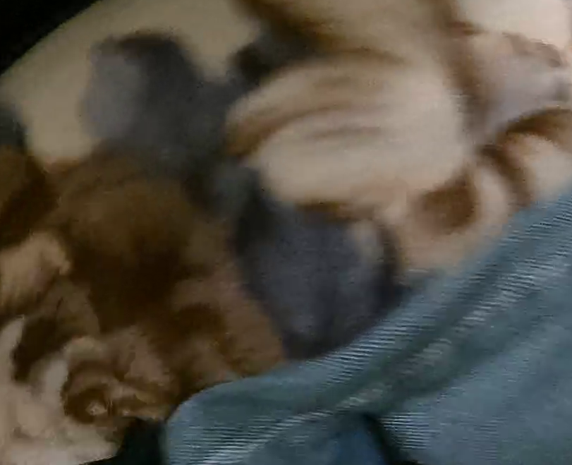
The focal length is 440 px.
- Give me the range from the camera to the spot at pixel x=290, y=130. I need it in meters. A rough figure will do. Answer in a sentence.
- Judging by eye, the spot at pixel x=290, y=130 is 0.11 m from the camera.
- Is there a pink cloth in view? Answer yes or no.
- no
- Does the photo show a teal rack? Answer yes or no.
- no
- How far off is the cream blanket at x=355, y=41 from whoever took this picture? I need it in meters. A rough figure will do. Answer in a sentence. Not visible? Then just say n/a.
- The range from the camera to the cream blanket at x=355, y=41 is 0.11 m.
